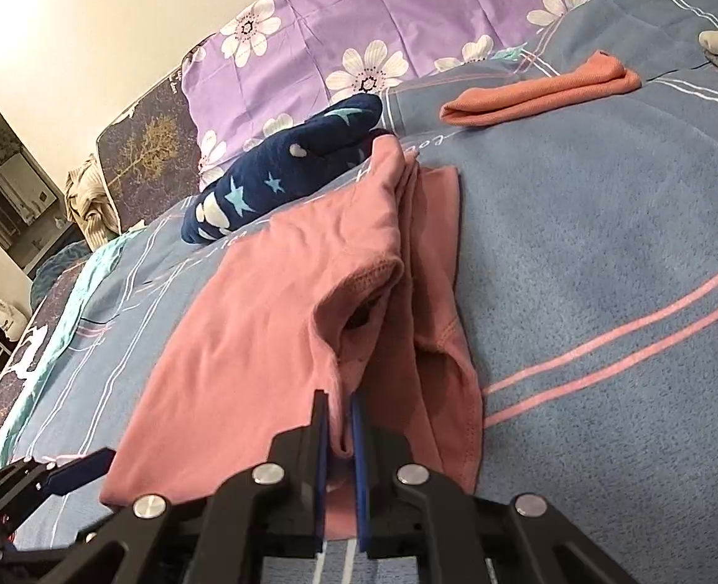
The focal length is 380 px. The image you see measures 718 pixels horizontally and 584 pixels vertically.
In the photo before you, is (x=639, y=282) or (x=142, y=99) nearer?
(x=639, y=282)

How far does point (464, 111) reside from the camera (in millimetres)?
324

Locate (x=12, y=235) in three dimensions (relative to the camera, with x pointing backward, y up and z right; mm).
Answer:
(-2719, 625, -3570)

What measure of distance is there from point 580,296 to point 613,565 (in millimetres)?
128

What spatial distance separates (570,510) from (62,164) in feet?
7.183

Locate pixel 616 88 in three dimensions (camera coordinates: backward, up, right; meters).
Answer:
(-0.235, 0.172, 0.220)

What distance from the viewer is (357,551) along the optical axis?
12.8 cm

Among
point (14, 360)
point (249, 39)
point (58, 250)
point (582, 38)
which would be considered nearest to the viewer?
point (582, 38)

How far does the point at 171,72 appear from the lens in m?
1.112

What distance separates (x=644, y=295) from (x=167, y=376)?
26.7 cm

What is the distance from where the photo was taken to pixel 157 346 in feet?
1.179

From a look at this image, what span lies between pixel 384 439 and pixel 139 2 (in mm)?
1676

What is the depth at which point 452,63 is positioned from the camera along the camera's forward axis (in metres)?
0.825

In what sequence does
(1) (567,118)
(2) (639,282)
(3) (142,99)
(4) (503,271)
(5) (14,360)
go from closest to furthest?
(2) (639,282)
(4) (503,271)
(1) (567,118)
(5) (14,360)
(3) (142,99)

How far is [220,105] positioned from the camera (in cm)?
107.9

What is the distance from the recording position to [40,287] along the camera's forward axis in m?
1.083

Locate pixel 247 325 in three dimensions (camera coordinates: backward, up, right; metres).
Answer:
(-0.235, -0.021, -0.070)

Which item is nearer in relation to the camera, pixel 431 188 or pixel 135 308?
pixel 431 188

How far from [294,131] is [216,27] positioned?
41.77 inches

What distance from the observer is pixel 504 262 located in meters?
0.192

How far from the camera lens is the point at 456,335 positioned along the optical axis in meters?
0.171

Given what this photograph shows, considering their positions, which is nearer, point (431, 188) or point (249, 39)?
point (431, 188)

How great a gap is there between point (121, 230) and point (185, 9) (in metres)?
0.906
